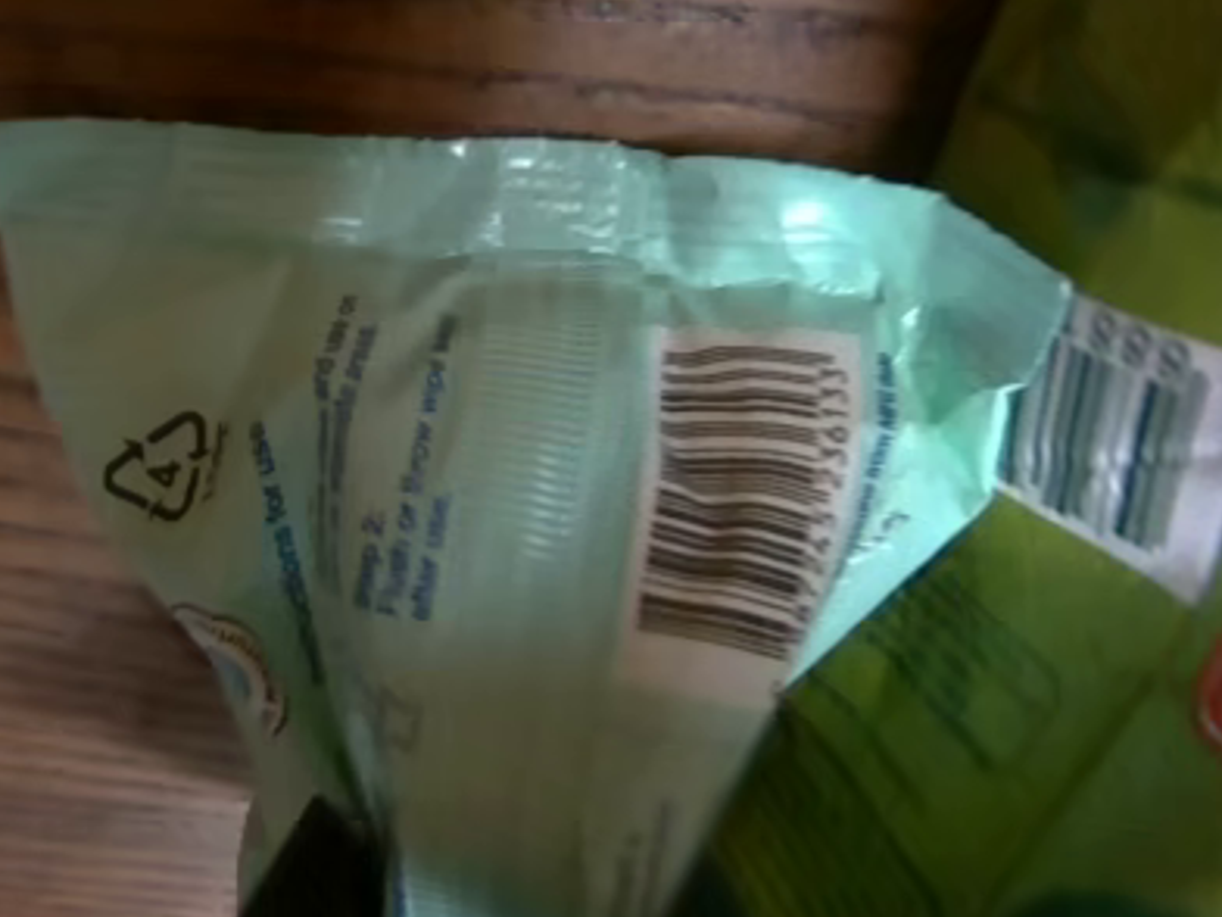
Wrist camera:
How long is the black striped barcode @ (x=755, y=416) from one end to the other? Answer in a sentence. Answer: At its longest, the black striped barcode @ (x=755, y=416) measures roughly 2.3 cm.
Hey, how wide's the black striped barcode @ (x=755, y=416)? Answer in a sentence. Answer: To grasp the black striped barcode @ (x=755, y=416), the gripper must open about 1.4 cm.
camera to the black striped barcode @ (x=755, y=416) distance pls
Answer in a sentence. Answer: The black striped barcode @ (x=755, y=416) has a depth from the camera of 7.5 cm.
